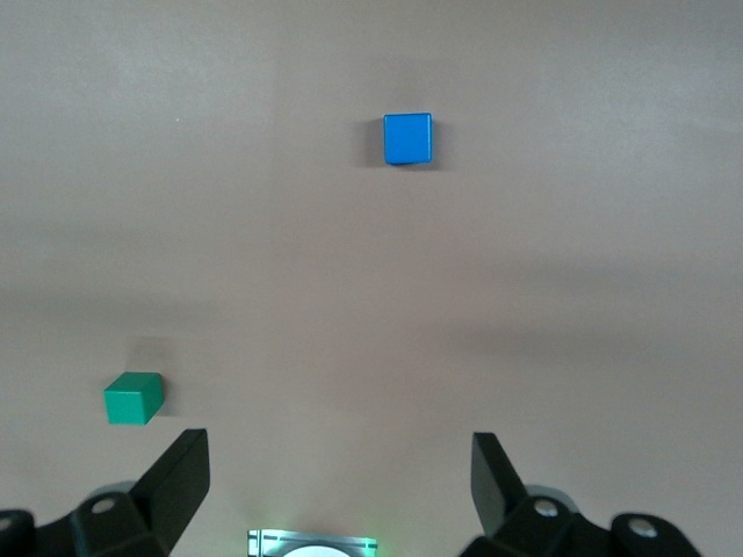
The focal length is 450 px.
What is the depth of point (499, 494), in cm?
11.6
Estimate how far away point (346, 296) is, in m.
0.570
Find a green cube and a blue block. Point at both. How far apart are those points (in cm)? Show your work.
Green cube: pixel (132, 397), depth ≈ 56.0 cm
Blue block: pixel (409, 132), depth ≈ 46.4 cm
Gap across the image ≈ 45.3 cm
Depth gap = 56.0 − 46.4 = 9.6 cm
Straight-line distance = √(gap across the image² + depth gap²) = √(45.3² + 9.6²) = 46.3 cm
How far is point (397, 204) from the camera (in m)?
0.538
